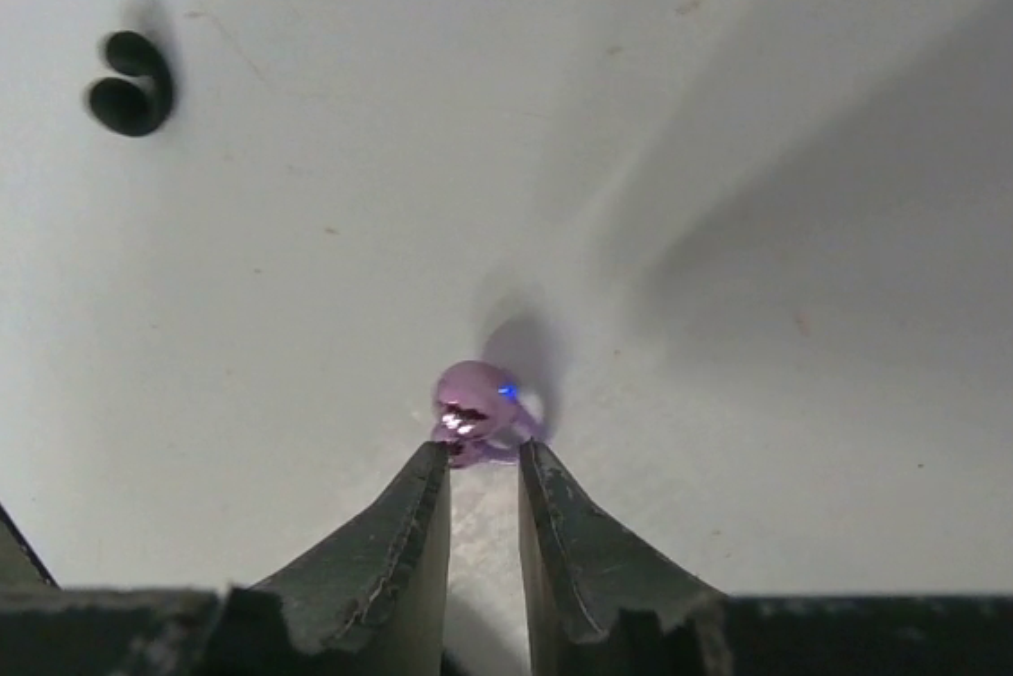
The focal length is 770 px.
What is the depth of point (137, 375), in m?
0.269
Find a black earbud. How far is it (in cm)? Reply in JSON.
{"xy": [129, 99], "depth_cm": 20.5}
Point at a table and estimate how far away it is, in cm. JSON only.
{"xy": [886, 203], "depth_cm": 12.1}
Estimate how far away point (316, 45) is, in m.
0.175
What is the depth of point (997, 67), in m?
0.108
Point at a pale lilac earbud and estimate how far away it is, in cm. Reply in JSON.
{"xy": [481, 409], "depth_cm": 16.7}
